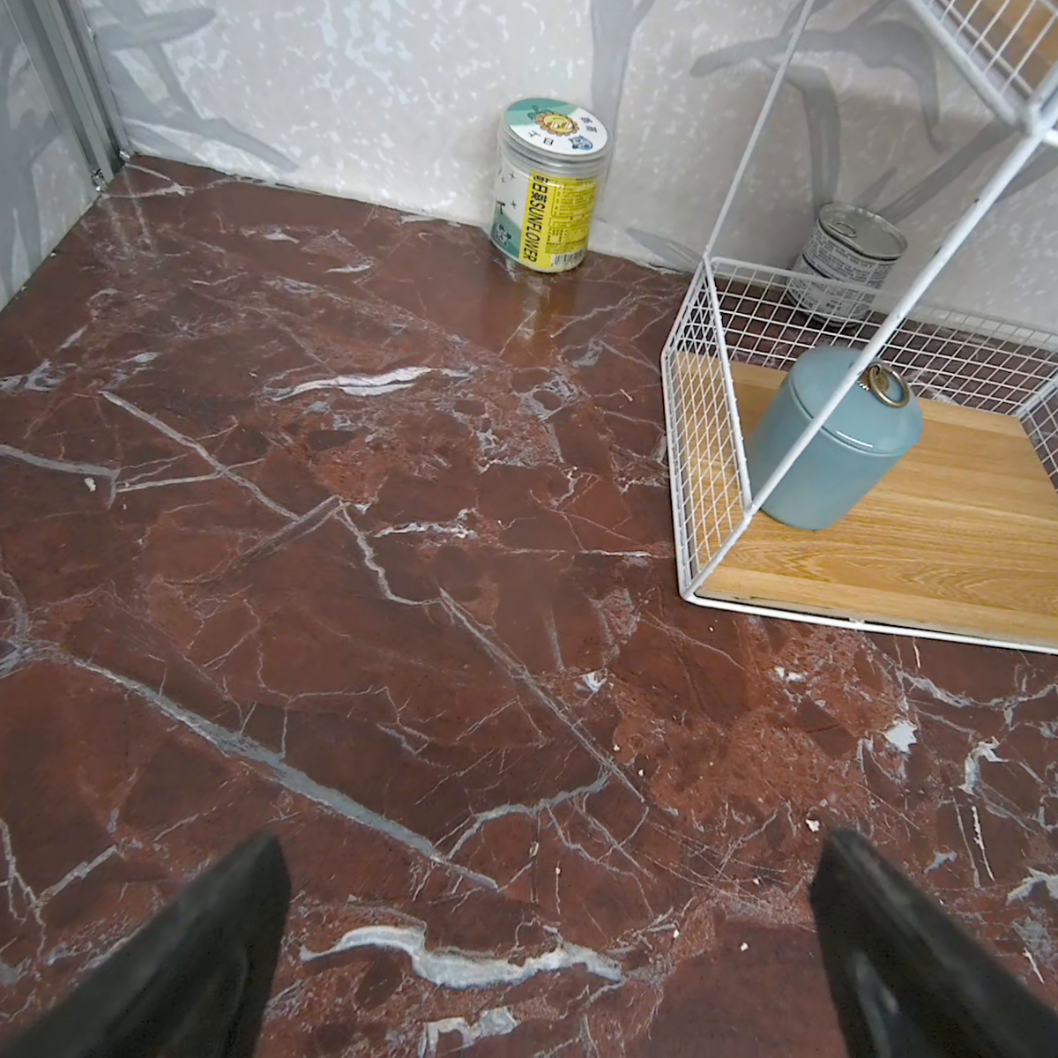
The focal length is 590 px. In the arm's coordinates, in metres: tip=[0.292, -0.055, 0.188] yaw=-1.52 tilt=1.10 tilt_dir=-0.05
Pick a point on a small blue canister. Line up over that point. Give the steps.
Small blue canister: pixel (872, 428)
Where the gripper would land: (457, 933)
Error right in the picture ≈ 0.187 m
Error up in the picture ≈ 0.204 m
Picture right, in the arm's axes = (cos(yaw), sin(yaw)) = (cos(-1.52), sin(-1.52)) = (0.051, -0.999)
Picture up, in the arm's axes = (-sin(yaw), cos(yaw)) = (0.999, 0.051)
Move = error right * picture right + error up * picture up = 0.187 * (0.051, -0.999) + 0.204 * (0.999, 0.051) = (0.213, -0.176) m
Target = tip + move = (0.292, -0.055) + (0.213, -0.176) = (0.505, -0.231) m
Length of the move = sqrt(0.213^2 + (-0.176)^2) = 0.276 m
Lined up before the move (within 0.02 m)? 0.276 >= 0.02, so no
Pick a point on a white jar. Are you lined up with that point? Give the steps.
White jar: pixel (555, 141)
Where the gripper would land: (457, 933)
Error right in the picture ≈ 0.021 m
Error up in the picture ≈ 0.434 m
Picture right, in the arm's axes = (cos(yaw), sin(yaw)) = (cos(-1.52), sin(-1.52)) = (0.051, -0.999)
Picture up, in the arm's axes = (-sin(yaw), cos(yaw)) = (0.999, 0.051)
Move = error right * picture right + error up * picture up = 0.021 * (0.051, -0.999) + 0.434 * (0.999, 0.051) = (0.435, 0.001) m
Target = tip + move = (0.292, -0.055) + (0.435, 0.001) = (0.727, -0.054) m
Length of the move = sqrt(0.435^2 + 0.001^2) = 0.435 m
Lined up (within 0.02 m)? 0.435 >= 0.02, so no
